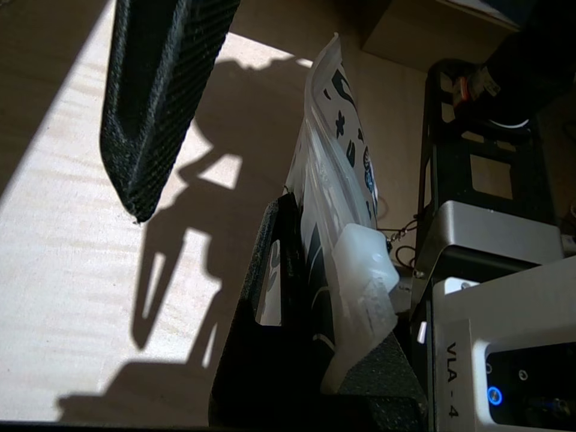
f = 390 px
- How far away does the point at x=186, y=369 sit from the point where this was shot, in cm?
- about 19.5 centimetres
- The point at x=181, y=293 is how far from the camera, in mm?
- about 209 millimetres
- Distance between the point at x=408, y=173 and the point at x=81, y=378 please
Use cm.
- about 127.8 centimetres
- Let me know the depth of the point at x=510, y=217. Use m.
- about 0.437 metres
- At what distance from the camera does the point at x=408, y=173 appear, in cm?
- about 133.2 centimetres
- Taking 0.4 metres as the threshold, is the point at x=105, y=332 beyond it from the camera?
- no
